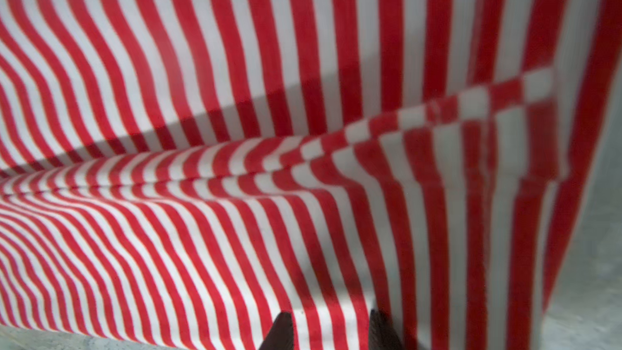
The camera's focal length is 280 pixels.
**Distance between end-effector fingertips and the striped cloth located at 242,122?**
~6.8 centimeters

